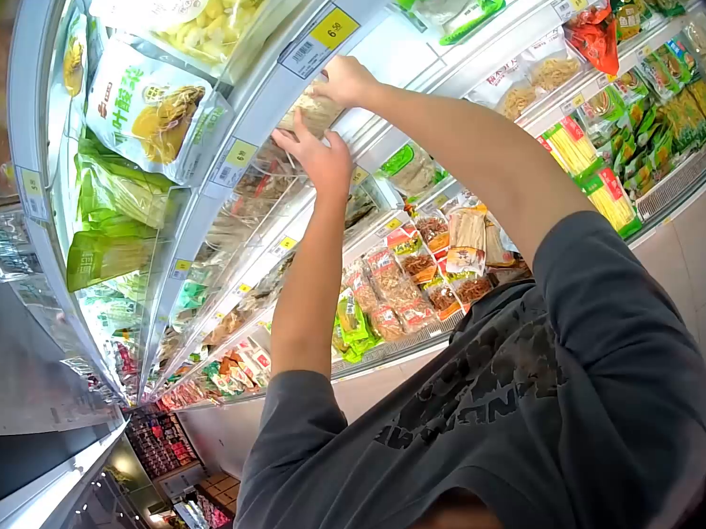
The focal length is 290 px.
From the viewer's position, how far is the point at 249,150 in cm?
30.8

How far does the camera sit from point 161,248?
44.7cm

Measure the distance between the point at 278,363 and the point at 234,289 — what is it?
0.553m

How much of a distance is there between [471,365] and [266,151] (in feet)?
1.508

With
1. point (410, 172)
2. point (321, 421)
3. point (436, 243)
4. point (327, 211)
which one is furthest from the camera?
point (436, 243)

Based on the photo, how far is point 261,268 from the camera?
29.57 inches

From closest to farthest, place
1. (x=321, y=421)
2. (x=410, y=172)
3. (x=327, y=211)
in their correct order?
(x=321, y=421) < (x=327, y=211) < (x=410, y=172)

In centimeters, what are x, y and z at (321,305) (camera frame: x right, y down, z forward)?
(-4.2, 5.5, 38.5)

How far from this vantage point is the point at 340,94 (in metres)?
0.352

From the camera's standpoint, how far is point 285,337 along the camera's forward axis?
35.4 cm

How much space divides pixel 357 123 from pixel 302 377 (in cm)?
41.6

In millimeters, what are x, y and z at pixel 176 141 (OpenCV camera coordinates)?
(-202, -143, 266)

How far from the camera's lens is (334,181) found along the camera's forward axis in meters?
0.425

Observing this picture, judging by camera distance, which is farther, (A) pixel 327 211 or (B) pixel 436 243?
(B) pixel 436 243

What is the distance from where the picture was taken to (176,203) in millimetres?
367

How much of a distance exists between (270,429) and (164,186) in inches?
13.50

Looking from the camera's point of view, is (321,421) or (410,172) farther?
(410,172)

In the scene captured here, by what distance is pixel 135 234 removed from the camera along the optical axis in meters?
0.365

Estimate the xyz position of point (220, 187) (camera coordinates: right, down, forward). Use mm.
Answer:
(-175, -103, 348)

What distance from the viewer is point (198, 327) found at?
109.6 cm

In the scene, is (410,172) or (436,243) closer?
(410,172)

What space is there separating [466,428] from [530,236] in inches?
6.09

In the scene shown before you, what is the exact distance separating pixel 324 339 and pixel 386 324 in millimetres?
779
